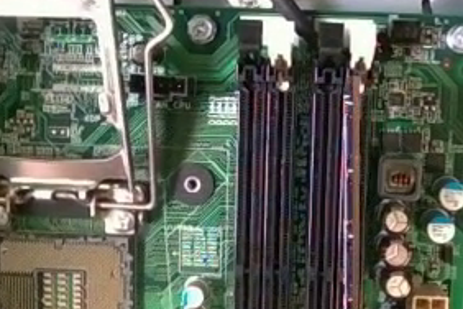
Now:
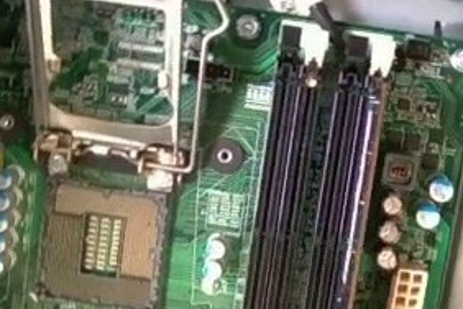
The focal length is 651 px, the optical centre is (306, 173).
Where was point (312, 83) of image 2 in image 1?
[284, 85]
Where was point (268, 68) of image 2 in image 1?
[230, 74]
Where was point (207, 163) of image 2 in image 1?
[173, 195]
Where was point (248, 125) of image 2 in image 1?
[216, 145]
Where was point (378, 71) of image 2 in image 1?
[360, 62]
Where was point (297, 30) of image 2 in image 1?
[257, 24]
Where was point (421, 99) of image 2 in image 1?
[416, 90]
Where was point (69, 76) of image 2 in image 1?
out of view
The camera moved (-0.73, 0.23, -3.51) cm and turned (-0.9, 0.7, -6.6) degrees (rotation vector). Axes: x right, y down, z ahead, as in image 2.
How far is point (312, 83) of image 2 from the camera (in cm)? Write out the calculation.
Match in image 1: (284, 85)
Lens distortion: small
Without the rotation = (284, 85) rotated by (0.9, -0.7, 6.6) degrees = (287, 72)
Disparity in x = 287 − 312 = -25 px
Pixels from centre = 287 − 306 = -19 px
Depth = (focal length × move right − pixels from centre × move ahead) ÷ disparity = (651 × (-0.73) − (-19) × (-3.51)) ÷ (-25) = (-475.23 − 66.69) ÷ (-25) = -541.92 ÷ (-25) = 21.7 cm
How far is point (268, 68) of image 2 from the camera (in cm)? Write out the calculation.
Match in image 1: (230, 74)
Lens distortion: small
Without the rotation = (230, 74) rotated by (0.9, -0.7, 6.6) degrees = (234, 55)
Disparity in x = 234 − 268 = -34 px
Pixels from centre = 234 − 306 = -72 px
Depth = (focal length × move right − pixels from centre × move ahead) ÷ disparity = (651 × (-0.73) − (-72) × (-3.51)) ÷ (-34) = (-475.23 − 252.72) ÷ (-34) = -727.95 ÷ (-34) = 21.4 cm
